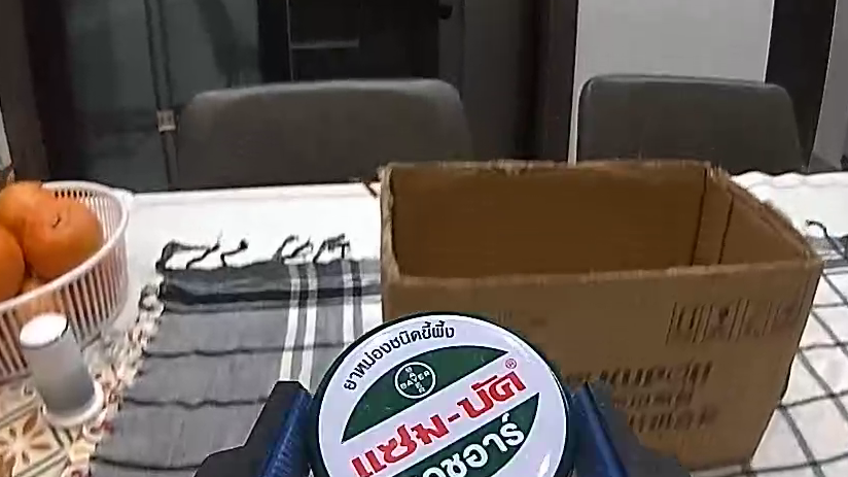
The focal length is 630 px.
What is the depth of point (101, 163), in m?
1.66
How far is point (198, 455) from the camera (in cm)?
36.9
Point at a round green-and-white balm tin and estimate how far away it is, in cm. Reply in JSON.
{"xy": [438, 426], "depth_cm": 10.7}
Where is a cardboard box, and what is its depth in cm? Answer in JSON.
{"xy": [662, 281], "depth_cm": 28.2}
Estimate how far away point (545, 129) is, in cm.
163.0
